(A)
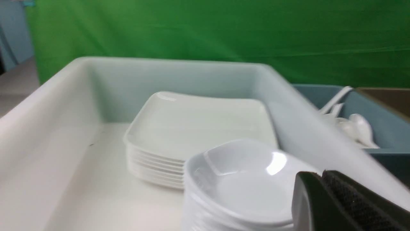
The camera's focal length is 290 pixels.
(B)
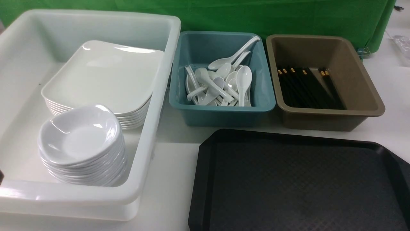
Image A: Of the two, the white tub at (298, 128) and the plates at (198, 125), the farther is the plates.
